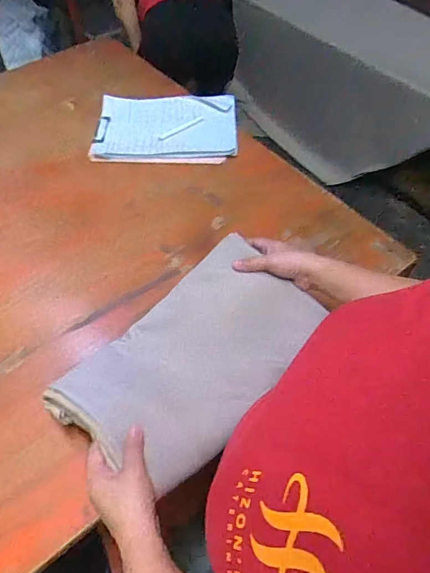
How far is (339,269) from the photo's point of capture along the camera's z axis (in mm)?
603

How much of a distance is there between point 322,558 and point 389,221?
84.16 inches

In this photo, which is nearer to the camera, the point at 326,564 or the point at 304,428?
the point at 326,564

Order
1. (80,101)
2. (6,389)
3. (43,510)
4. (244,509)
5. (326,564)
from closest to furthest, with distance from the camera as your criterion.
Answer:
(326,564)
(244,509)
(43,510)
(6,389)
(80,101)

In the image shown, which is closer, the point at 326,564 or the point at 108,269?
the point at 326,564

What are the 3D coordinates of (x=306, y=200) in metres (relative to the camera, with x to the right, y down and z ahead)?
(0.193, -0.182, 0.881)

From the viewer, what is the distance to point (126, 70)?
3.912 ft

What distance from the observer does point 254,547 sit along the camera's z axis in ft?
0.739

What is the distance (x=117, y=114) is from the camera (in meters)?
1.059

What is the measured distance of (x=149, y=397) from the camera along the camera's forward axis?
0.556 m

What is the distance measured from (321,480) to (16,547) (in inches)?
19.24

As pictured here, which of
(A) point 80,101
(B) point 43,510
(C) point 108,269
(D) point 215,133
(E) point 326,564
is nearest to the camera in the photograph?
(E) point 326,564

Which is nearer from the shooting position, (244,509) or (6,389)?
(244,509)

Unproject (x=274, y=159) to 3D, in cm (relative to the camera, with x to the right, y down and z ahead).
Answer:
(13.4, -28.7, 94.8)

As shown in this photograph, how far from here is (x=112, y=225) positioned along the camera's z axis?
86.9 centimetres

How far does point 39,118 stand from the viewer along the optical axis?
1079 millimetres

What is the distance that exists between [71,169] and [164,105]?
29.6 cm

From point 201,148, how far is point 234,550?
0.871 metres

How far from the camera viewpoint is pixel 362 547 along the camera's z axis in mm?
188

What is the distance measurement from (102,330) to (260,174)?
0.492m

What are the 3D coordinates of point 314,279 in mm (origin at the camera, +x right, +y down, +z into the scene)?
(148, -10, 620)

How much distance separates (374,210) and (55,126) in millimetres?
1605

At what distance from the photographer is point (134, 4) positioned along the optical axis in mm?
1700
